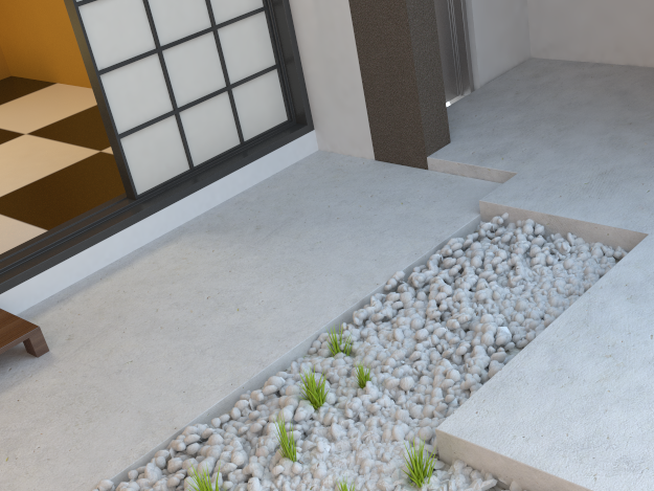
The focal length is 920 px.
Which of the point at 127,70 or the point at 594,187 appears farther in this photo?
the point at 127,70

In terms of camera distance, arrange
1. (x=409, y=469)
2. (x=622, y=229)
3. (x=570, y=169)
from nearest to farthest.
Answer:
(x=409, y=469), (x=622, y=229), (x=570, y=169)

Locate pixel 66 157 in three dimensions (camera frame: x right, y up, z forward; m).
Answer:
(-1.26, 0.42, 4.64)

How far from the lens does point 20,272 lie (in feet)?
11.5

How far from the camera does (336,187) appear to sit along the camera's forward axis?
4062 millimetres

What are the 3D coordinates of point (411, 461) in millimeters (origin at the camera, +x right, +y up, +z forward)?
(215, -547, 2303)

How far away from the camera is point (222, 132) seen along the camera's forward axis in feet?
13.8

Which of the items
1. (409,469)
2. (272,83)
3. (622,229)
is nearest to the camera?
(409,469)

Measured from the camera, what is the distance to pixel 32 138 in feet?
16.5

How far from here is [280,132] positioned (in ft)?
14.5

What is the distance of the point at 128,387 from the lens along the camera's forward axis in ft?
9.62

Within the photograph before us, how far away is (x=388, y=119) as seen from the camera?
410cm

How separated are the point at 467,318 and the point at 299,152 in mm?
1758

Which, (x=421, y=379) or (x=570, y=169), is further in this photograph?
(x=570, y=169)

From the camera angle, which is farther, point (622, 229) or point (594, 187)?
point (594, 187)

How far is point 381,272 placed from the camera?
3304 millimetres

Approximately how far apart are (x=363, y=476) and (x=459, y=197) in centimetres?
166

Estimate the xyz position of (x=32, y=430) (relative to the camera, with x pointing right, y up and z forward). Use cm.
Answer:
(-89, -56, 281)

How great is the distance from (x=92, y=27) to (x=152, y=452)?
5.90 feet

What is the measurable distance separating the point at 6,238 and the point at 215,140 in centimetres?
97

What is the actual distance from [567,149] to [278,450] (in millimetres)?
2017

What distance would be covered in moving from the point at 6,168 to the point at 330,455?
284 centimetres

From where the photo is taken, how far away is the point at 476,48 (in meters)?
4.66
